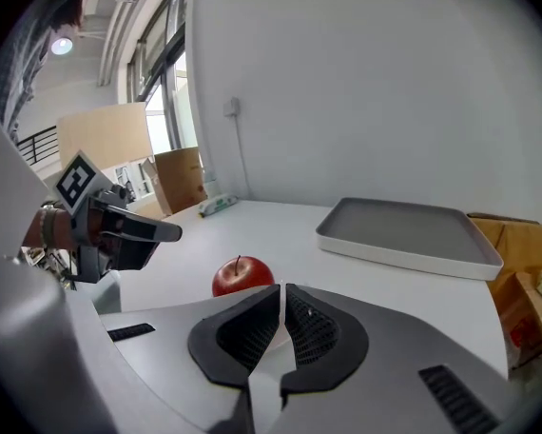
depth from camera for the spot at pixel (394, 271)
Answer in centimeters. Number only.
18.7

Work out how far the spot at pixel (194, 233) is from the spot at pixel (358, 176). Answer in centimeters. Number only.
65.5

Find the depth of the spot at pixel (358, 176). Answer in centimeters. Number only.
49.3

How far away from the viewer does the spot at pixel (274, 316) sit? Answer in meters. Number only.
0.095

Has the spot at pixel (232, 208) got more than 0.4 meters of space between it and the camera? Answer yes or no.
yes

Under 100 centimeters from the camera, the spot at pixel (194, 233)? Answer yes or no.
yes

